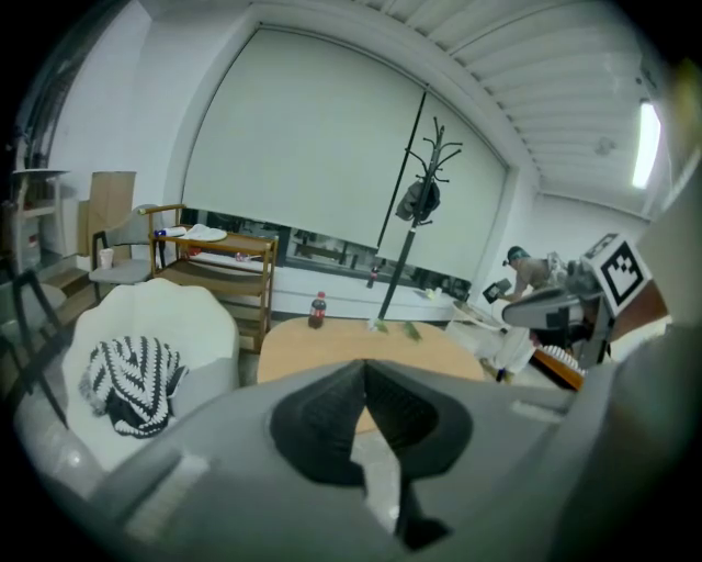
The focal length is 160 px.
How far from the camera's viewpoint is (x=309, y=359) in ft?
1.577

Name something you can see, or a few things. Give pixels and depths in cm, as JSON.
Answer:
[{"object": "table", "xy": [329, 340], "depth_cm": 59.6}]

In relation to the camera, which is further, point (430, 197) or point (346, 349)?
point (430, 197)

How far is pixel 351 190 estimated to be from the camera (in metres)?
1.220

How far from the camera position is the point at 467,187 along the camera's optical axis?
1537 mm

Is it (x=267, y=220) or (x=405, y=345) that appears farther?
(x=267, y=220)

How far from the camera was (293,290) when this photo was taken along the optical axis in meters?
1.178

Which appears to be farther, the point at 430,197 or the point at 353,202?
the point at 353,202

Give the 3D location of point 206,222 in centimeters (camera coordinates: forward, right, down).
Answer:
(123.6, -146.9, -54.0)

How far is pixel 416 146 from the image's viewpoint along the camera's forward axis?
48.04 inches

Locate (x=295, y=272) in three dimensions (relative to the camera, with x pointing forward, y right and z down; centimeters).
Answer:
(132.7, -51.9, -4.2)

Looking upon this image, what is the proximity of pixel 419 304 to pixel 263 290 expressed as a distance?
142.7 cm

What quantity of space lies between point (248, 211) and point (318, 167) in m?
0.606

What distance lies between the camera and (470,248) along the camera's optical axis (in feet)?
6.174

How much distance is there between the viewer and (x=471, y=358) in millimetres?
702

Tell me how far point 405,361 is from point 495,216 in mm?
2456

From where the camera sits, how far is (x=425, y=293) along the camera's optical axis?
5.944ft

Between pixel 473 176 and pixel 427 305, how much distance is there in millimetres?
1596
